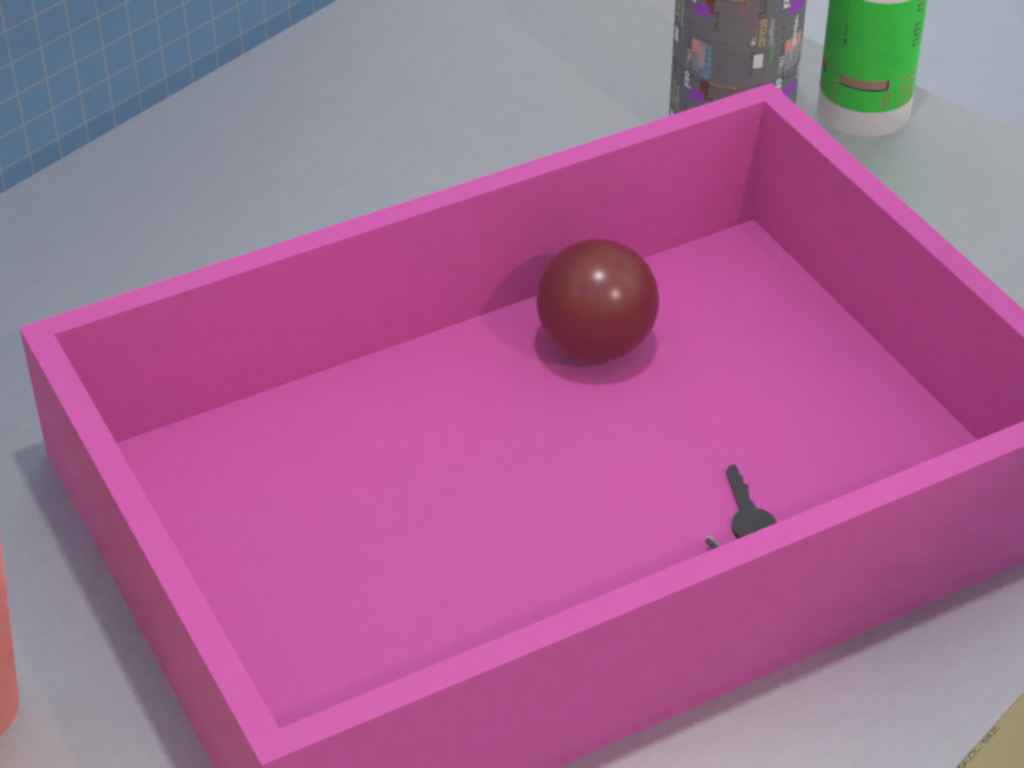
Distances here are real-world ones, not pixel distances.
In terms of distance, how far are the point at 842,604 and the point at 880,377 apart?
0.164 m

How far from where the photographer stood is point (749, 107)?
996 millimetres

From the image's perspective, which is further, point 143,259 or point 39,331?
point 143,259

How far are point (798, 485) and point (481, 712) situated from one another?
0.720 ft

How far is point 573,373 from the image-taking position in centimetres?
96.2

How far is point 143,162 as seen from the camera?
1090 mm

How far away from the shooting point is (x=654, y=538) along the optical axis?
88.5 cm

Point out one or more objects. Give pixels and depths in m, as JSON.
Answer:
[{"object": "ball", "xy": [597, 300], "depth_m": 0.929}]

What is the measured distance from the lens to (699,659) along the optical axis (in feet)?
2.630

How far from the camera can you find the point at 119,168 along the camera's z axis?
1086 millimetres

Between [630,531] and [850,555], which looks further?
[630,531]

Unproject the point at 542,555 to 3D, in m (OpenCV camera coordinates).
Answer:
(0.013, 0.073, 0.878)

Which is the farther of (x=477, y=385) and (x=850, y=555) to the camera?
(x=477, y=385)

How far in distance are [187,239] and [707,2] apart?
285mm

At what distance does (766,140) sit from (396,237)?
19.8 centimetres

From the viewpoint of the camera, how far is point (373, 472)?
3.001 ft

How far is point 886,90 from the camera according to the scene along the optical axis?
1085 mm

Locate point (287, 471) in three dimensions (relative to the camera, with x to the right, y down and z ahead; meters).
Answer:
(-0.099, 0.039, 0.915)
